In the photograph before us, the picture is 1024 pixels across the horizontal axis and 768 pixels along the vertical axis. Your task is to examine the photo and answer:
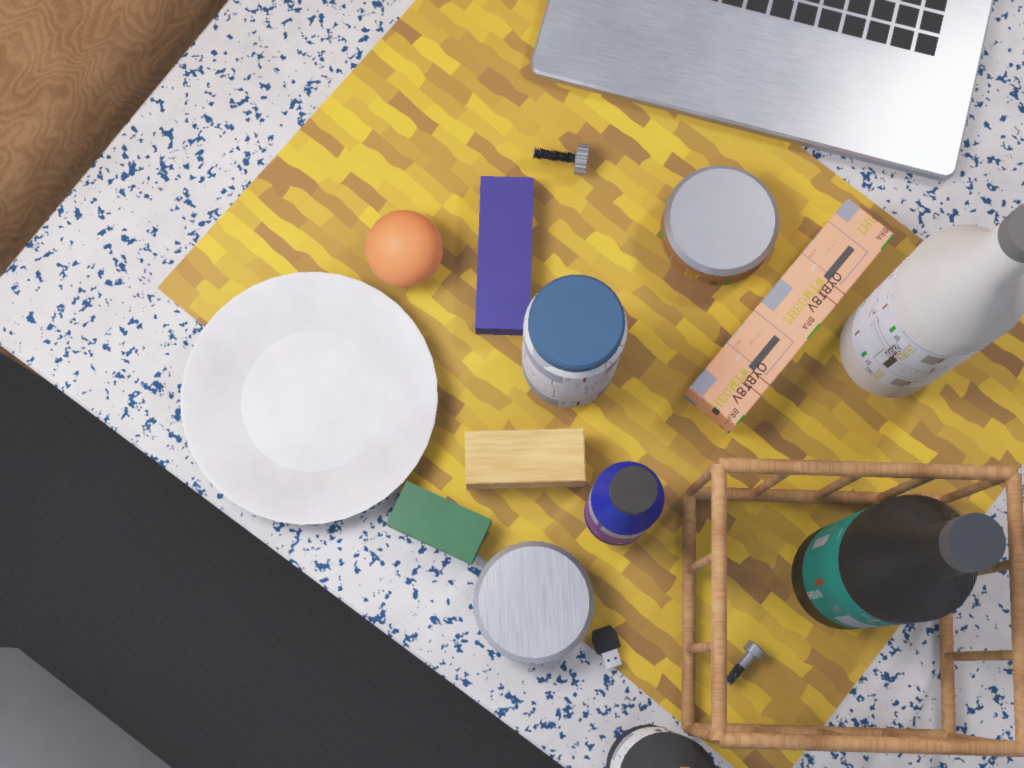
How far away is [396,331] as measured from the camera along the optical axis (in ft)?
3.475

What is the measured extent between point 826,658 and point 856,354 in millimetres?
218

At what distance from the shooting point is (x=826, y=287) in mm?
1046

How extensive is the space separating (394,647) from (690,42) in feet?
2.956

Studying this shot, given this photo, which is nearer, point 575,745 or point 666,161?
point 575,745

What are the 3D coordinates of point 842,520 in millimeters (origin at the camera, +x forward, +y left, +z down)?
(950, -218, 90)

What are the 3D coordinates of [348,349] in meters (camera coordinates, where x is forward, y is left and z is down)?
(1.070, 0.121, -0.026)

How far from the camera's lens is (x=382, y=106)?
3.645ft

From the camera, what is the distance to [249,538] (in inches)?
69.45

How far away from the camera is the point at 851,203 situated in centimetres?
105.8

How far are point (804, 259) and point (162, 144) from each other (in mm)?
492

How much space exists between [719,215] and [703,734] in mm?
376

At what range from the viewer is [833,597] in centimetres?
93.4

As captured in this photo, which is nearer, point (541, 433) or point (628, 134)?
point (541, 433)

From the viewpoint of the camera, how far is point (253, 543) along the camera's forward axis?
176.3cm

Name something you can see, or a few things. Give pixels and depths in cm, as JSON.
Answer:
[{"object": "bolt", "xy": [566, 157], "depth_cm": 108.8}, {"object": "block", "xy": [439, 522], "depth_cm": 102.8}]

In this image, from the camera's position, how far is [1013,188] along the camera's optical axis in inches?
43.36
